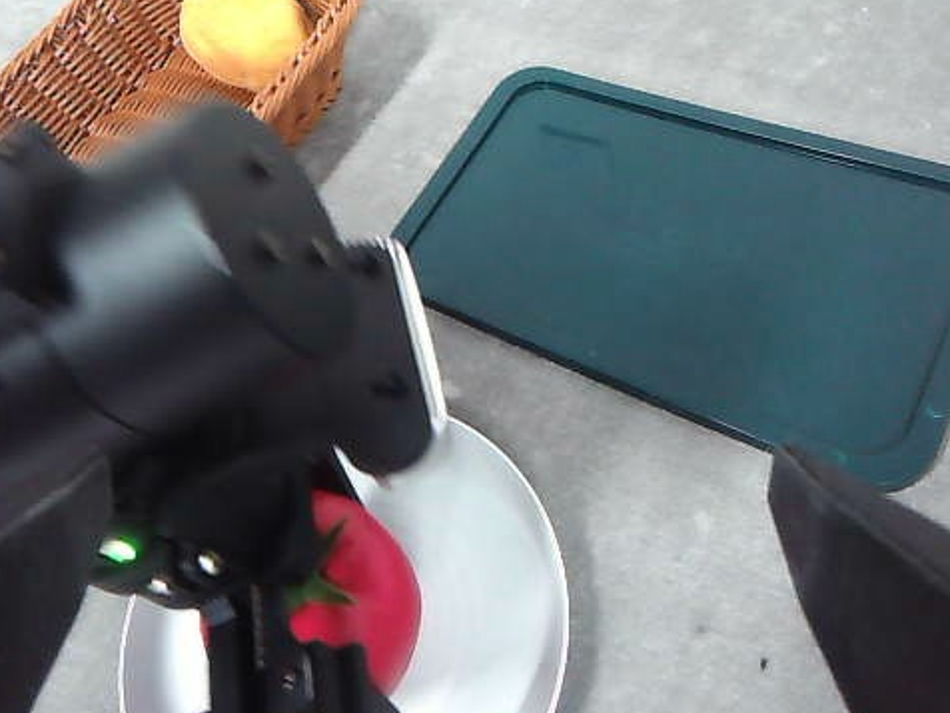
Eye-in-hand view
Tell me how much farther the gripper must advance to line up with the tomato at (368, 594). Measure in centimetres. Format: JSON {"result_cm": 14.7}
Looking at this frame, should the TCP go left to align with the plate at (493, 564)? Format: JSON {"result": false}
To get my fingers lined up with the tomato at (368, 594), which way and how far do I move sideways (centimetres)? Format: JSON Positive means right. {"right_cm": -2.5}
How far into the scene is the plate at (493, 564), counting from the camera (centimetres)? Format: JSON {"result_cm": 36.4}
